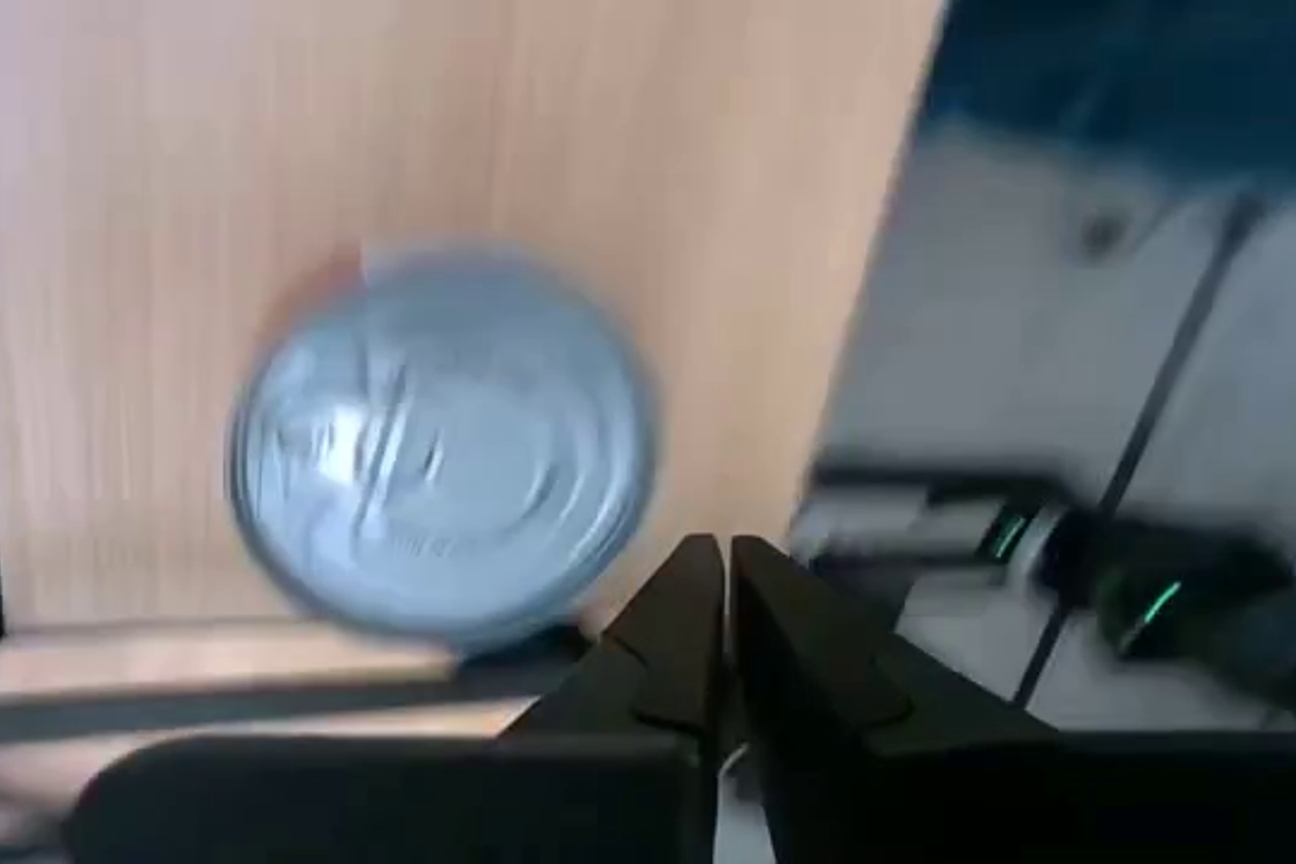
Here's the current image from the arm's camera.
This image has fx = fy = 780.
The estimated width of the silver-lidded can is 8 centimetres.
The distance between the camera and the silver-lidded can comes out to 15 centimetres.
